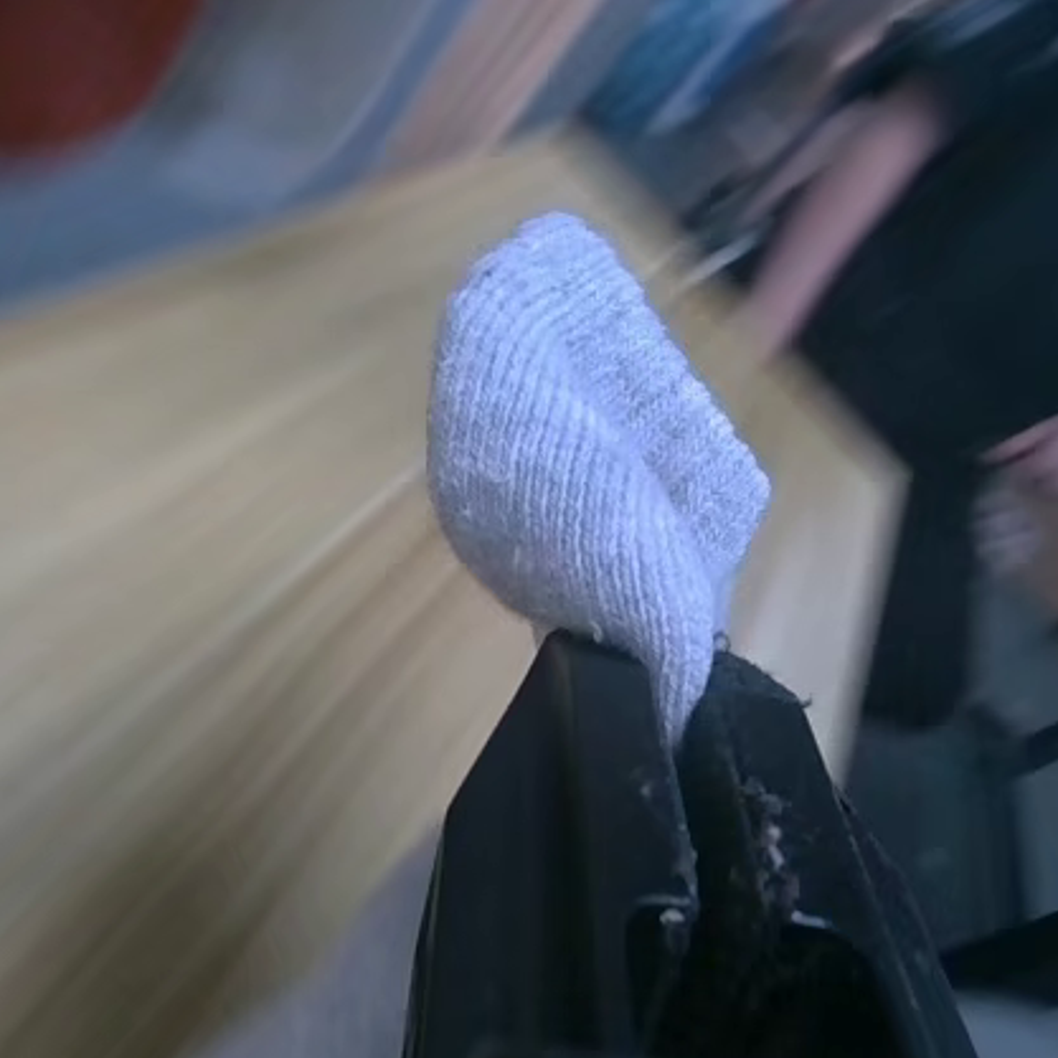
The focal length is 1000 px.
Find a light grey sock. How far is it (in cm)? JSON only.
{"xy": [594, 488], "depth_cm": 7.9}
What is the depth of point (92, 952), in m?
0.21
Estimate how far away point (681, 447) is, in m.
0.10
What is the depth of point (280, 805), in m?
0.27
